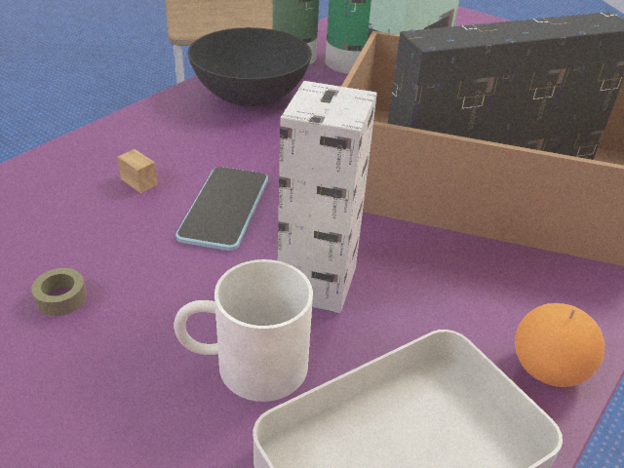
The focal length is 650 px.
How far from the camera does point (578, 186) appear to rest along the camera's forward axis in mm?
688

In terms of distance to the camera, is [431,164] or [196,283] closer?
[196,283]

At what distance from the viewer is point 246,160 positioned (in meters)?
0.863

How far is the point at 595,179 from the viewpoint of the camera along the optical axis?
67.9 cm

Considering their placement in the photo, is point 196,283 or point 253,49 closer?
point 196,283

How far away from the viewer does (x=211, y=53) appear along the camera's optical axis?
1.019 metres

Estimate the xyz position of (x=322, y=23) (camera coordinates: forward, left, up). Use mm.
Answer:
(1247, -19, 403)

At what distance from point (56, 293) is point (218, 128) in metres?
0.367

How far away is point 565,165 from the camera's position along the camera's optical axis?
678 mm

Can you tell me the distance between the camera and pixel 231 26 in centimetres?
234.7

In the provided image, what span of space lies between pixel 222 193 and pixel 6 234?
250mm

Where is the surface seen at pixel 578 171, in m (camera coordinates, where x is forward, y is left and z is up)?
(0.678, -0.275, 0.065)

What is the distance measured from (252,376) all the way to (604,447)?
135.2 centimetres

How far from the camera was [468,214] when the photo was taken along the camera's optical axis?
0.747m

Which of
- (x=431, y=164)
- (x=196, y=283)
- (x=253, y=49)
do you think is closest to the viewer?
(x=196, y=283)

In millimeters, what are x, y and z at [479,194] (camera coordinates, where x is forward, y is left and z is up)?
(727, -186, 44)

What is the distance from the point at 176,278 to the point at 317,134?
245 millimetres

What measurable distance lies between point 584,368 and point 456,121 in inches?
12.37

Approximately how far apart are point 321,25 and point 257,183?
21.74 inches

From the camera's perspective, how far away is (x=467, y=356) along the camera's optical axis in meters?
0.588

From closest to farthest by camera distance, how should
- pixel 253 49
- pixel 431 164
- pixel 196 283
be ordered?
pixel 196 283
pixel 431 164
pixel 253 49

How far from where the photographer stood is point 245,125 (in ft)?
3.067
